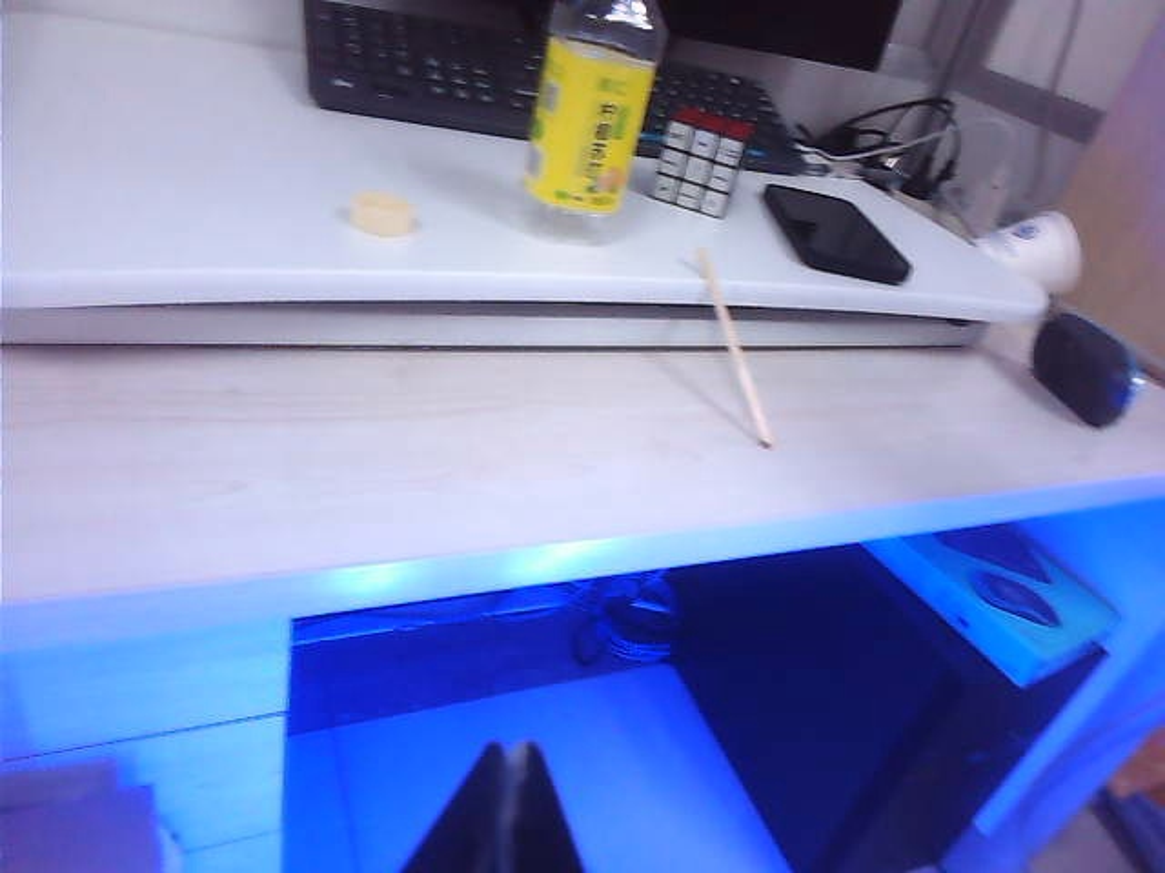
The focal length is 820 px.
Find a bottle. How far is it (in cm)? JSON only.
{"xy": [605, 46], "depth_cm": 45.2}
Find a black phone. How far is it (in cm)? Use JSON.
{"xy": [827, 228], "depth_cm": 62.6}
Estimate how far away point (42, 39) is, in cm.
60.9
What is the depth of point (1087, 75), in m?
0.903
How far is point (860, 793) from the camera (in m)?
0.946
